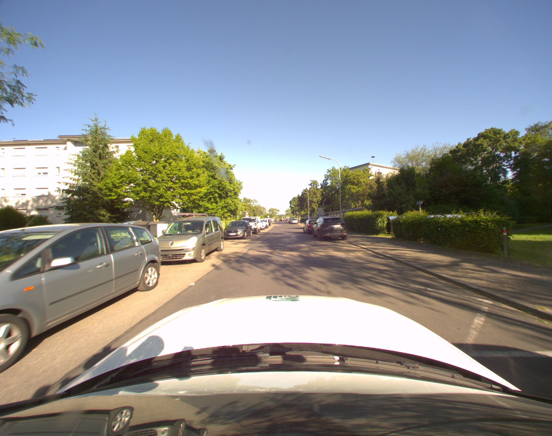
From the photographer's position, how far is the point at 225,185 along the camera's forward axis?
87.1 ft

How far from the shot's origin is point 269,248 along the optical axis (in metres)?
11.2

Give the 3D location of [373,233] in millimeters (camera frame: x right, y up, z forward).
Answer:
(7441, -1310, 16513)

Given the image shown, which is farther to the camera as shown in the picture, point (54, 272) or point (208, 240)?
point (208, 240)

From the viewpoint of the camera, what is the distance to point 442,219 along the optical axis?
9415 millimetres

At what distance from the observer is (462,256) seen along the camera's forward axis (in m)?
7.29

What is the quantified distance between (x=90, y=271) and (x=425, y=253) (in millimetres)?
9963

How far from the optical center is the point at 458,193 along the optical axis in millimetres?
18519

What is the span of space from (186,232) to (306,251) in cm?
559

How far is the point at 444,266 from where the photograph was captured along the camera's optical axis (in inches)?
238

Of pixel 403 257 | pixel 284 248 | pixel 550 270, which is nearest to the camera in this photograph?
pixel 550 270

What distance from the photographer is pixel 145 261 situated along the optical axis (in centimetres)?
461

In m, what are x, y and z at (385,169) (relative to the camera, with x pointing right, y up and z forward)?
(31.74, 13.91, 61.79)

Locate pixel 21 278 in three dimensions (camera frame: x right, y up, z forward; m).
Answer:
(-3.15, -0.74, 2.51)

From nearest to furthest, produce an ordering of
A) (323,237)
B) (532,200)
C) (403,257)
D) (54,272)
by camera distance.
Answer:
(54,272), (403,257), (323,237), (532,200)

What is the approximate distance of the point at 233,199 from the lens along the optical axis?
28322mm

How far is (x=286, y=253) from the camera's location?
9.45 metres

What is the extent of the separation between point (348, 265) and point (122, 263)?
5998 mm

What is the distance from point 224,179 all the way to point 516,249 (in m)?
25.8

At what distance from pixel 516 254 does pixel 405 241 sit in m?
5.05

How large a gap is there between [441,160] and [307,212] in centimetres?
5908

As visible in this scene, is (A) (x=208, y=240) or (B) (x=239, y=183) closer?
(A) (x=208, y=240)

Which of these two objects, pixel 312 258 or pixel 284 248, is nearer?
pixel 312 258
